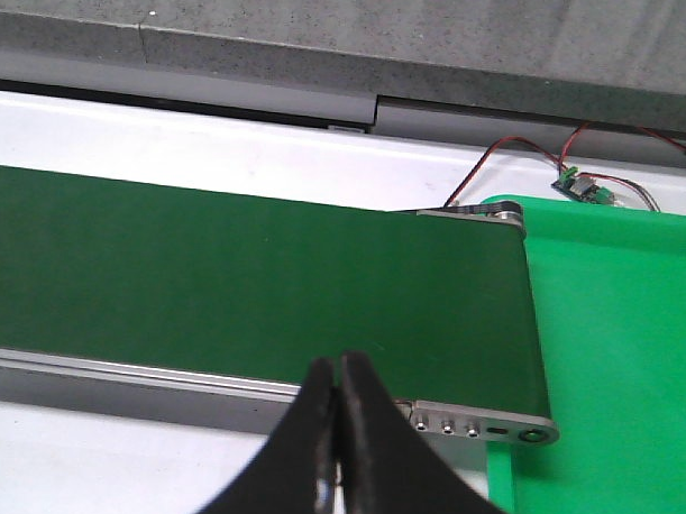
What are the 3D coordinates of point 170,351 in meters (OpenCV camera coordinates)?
(-0.099, 0.054, 0.316)

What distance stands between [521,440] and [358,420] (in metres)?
0.258

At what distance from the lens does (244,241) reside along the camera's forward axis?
374mm

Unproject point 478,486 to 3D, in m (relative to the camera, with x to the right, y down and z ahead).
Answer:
(0.083, 0.140, 0.345)

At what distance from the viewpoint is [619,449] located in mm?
363

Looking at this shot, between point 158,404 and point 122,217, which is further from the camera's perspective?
point 122,217

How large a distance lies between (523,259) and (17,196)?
353mm

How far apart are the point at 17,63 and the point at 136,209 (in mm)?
299

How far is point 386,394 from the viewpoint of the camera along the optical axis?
3.65 inches

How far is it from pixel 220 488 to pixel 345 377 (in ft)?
0.890

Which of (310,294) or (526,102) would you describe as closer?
(310,294)

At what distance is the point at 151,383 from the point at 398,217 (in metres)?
0.199

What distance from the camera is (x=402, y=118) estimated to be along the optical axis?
0.562 meters

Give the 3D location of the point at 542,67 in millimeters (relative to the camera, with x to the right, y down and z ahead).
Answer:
(180, -171, 503)

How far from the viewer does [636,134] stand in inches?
21.67

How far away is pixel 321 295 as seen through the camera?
13.79 inches

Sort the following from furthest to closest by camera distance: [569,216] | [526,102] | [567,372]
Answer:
[526,102] > [569,216] > [567,372]

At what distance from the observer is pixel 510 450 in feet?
1.093

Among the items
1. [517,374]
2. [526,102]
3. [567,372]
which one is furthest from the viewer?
[526,102]

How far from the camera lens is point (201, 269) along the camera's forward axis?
35.6cm

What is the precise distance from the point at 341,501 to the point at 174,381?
23.6cm

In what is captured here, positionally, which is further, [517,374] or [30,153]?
[30,153]

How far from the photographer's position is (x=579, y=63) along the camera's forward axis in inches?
20.24
